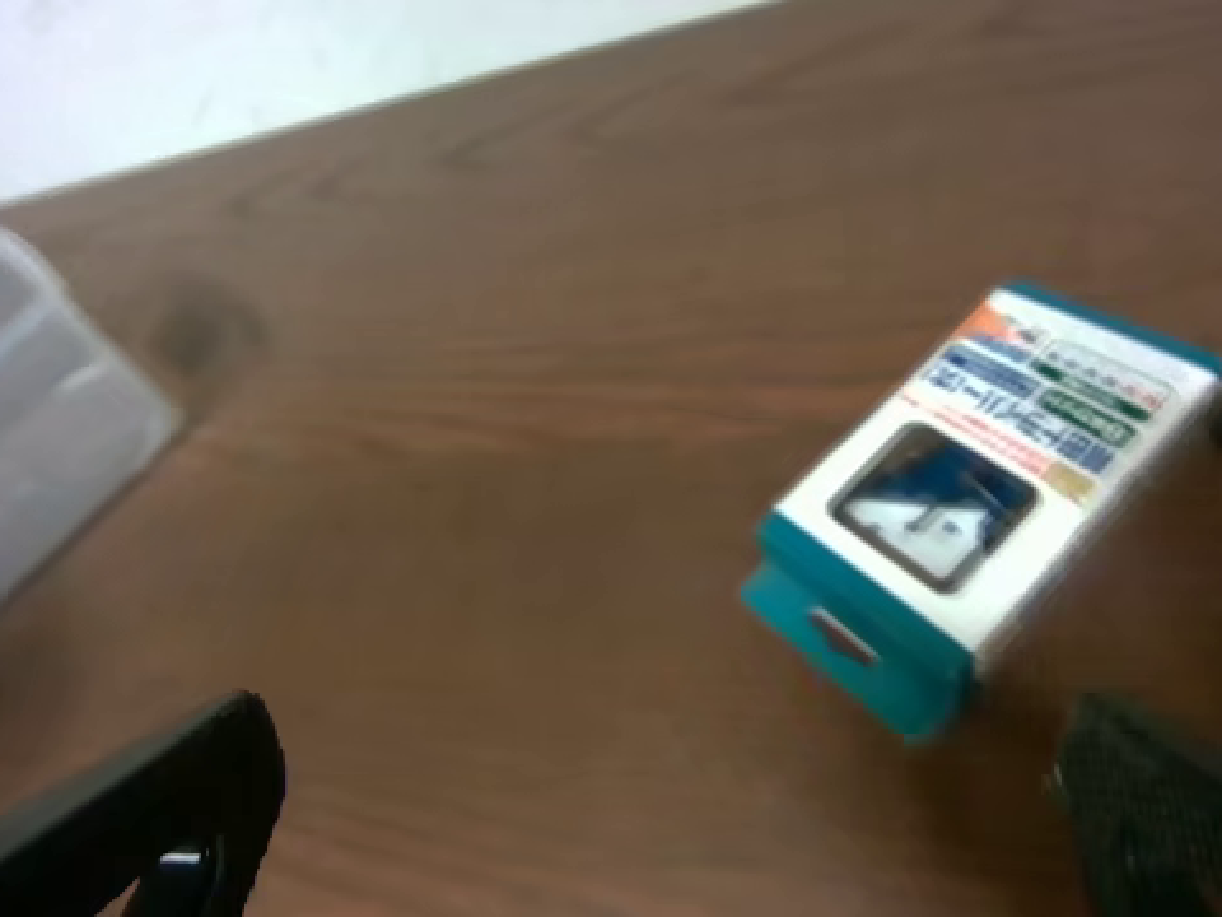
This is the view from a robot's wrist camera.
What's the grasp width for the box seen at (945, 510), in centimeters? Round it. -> I'd say 7 centimeters.
